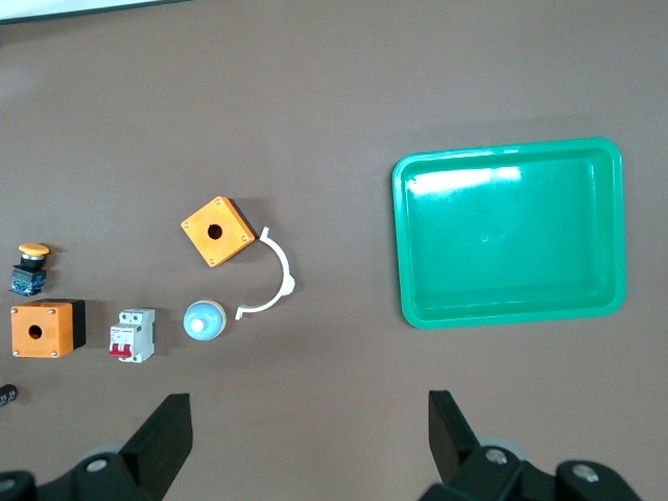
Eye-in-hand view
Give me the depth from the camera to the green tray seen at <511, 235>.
approximately 62.0 cm

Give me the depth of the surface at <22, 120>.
approximately 63.9 cm

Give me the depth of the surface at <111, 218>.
approximately 64.5 cm

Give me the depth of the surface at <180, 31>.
approximately 61.8 cm

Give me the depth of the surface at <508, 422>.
approximately 64.4 cm

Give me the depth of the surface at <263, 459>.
approximately 66.7 cm

